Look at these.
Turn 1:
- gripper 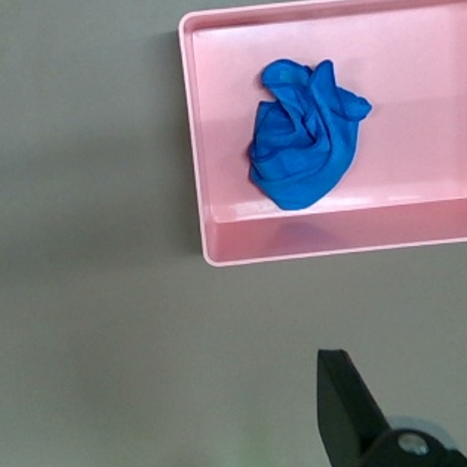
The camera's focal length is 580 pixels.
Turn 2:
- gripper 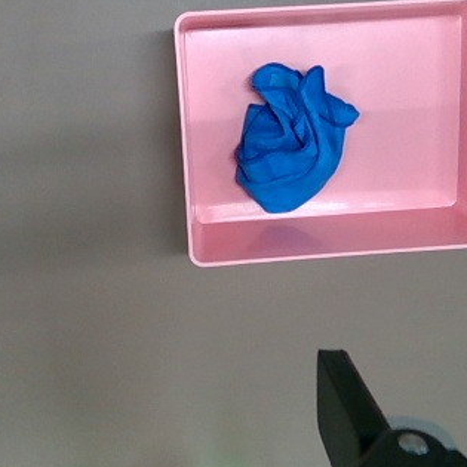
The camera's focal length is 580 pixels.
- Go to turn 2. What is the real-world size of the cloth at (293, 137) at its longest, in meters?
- About 0.161 meters
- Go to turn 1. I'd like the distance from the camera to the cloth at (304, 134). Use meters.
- About 0.595 meters
